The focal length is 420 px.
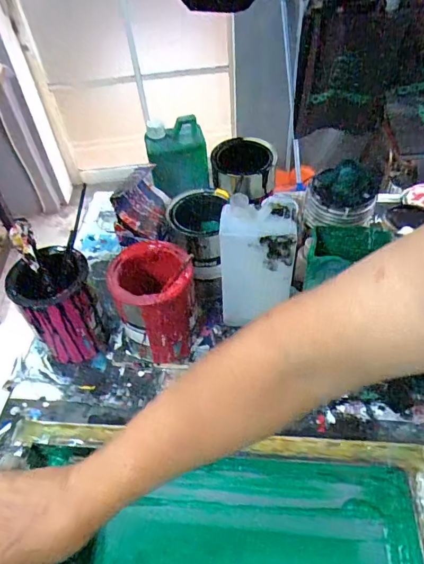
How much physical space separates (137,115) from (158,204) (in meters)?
1.574

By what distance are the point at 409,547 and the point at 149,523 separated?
0.291 meters

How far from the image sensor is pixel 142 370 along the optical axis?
623 millimetres

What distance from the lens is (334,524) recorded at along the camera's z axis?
0.491 metres

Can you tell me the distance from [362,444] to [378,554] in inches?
4.46

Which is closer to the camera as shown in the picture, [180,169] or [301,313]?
[301,313]

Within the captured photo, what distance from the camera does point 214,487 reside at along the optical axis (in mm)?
517

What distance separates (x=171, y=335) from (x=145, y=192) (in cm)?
22.1

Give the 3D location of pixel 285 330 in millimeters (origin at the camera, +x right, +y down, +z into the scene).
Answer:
(54, 36, 312)

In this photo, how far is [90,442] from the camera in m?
0.520

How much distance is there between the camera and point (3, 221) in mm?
1892

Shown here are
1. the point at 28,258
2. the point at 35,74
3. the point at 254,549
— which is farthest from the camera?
the point at 35,74

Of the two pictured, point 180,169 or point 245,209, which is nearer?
point 245,209

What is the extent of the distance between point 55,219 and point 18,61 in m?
0.724

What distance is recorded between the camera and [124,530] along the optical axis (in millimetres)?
490

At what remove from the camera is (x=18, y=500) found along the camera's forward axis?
36.4cm

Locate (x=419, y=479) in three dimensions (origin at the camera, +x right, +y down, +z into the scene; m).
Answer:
(0.234, 0.223, 0.478)

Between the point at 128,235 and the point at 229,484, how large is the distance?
359 mm

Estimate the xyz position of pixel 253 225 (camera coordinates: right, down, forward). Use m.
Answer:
(0.050, -0.067, 0.506)

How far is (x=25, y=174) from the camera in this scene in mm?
1962

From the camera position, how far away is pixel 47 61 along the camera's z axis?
1.802 meters

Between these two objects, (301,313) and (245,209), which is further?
(245,209)

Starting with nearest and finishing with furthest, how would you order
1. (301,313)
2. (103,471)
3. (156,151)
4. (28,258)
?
1. (301,313)
2. (103,471)
3. (28,258)
4. (156,151)
